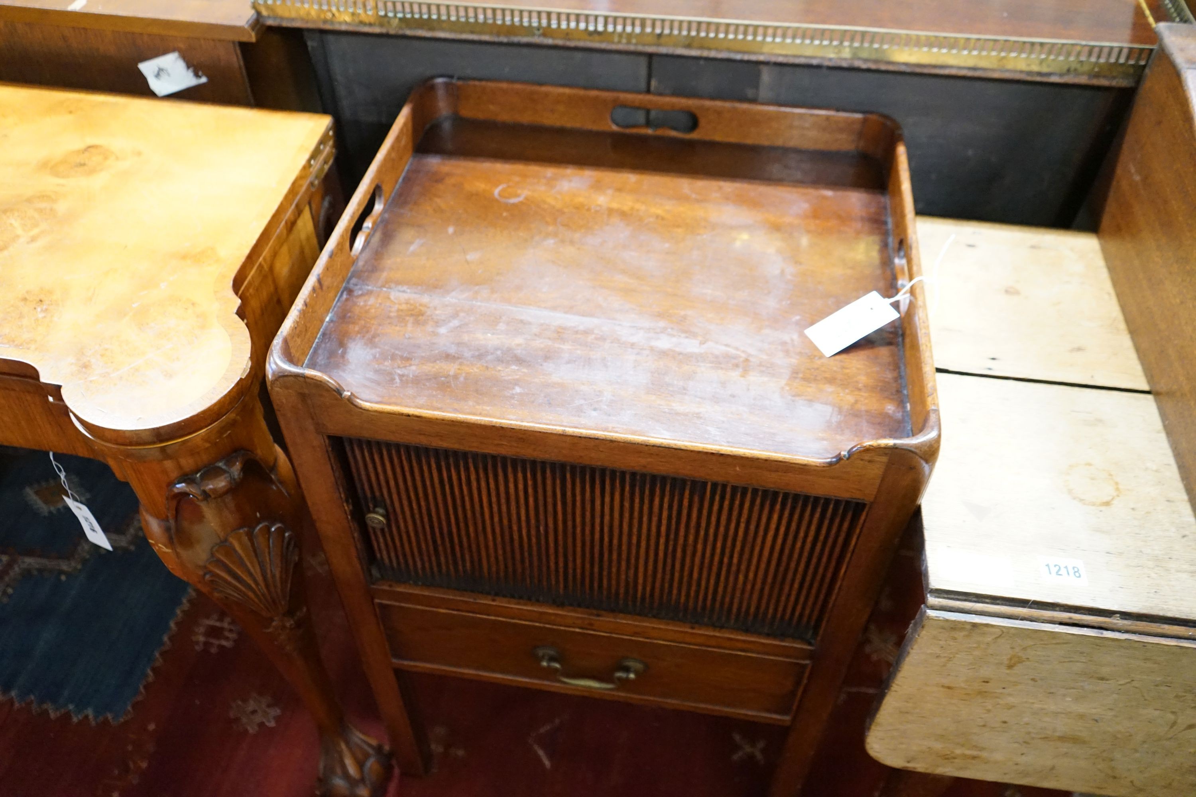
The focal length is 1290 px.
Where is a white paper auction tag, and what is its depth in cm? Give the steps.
Position in the image: (852, 323)
Edges: (815, 342), (891, 305)
Apparent size = sqrt((891 - 815)**2 + (342 - 305)**2) = 85 px
True size ~ 6.5 cm
Distance = focal length * true size / apparent size = 1290 * 6.5 / 85 = 98.6 cm
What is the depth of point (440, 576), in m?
1.07
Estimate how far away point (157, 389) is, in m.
0.92
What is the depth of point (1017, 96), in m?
1.15
